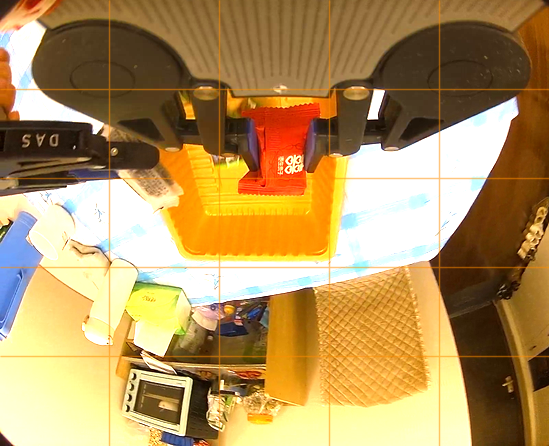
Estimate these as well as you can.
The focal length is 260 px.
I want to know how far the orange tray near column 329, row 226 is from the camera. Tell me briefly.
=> About 29.5 cm from the camera.
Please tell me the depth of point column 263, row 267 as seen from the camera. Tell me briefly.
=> It's about 46.3 cm away.
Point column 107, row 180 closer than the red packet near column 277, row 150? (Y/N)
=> N
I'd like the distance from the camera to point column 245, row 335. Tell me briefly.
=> It's about 127.4 cm away.
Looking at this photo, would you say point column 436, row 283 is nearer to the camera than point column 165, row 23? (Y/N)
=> N
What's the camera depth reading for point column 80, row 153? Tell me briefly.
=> That's 10.2 cm.
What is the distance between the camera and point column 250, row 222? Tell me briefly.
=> I'd say 36.5 cm.
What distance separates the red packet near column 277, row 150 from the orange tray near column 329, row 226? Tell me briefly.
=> My estimate is 17.5 cm.
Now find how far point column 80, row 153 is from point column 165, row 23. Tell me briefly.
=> 10.8 cm
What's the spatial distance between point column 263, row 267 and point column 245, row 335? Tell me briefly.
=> Just about 96.3 cm.
